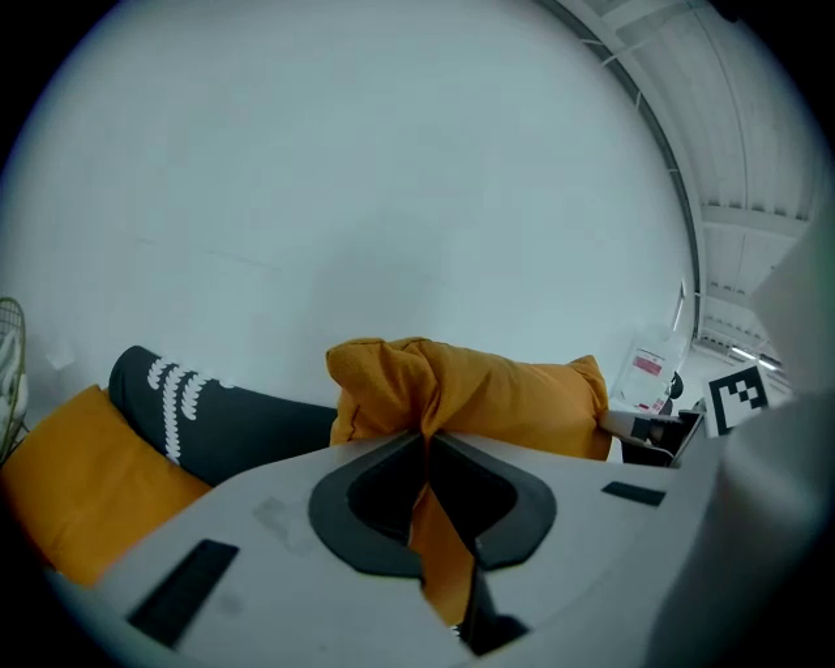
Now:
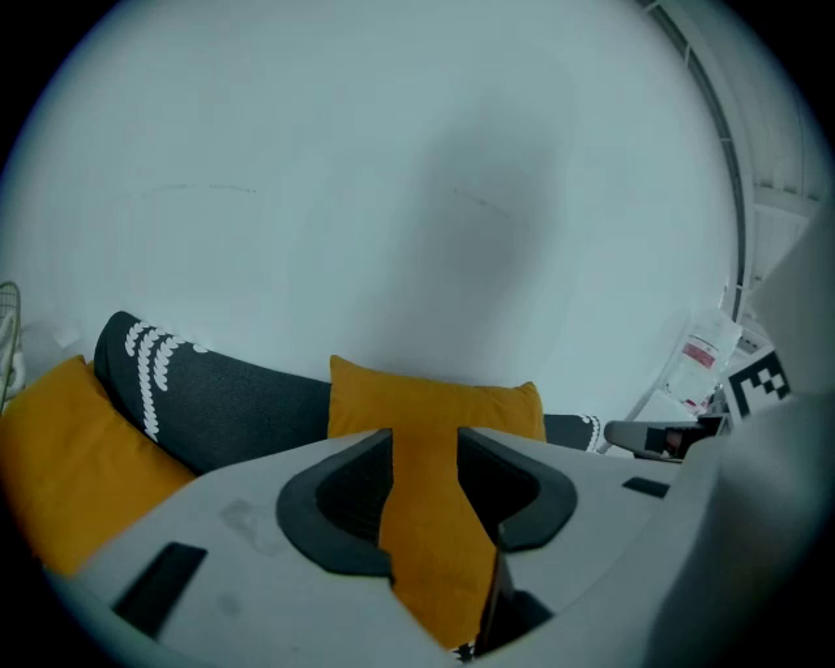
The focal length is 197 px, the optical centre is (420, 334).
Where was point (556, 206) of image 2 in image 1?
[497, 276]
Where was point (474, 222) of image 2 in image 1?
[437, 296]
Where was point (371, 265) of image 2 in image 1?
[368, 327]
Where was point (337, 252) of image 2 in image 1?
[345, 319]
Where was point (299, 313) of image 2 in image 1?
[316, 359]
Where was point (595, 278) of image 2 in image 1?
[532, 321]
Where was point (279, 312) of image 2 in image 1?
[301, 358]
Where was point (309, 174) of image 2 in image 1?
[325, 263]
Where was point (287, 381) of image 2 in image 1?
[305, 408]
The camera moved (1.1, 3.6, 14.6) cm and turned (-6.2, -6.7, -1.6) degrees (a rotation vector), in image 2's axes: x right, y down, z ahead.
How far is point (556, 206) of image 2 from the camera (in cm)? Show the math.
In image 1: (497, 276)
Lens distortion: too large to triangulate
Estimated depth ≈ 26.1 cm
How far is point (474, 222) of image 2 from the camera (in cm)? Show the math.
In image 1: (437, 296)
Lens distortion: too large to triangulate
Estimated depth ≈ 26.1 cm
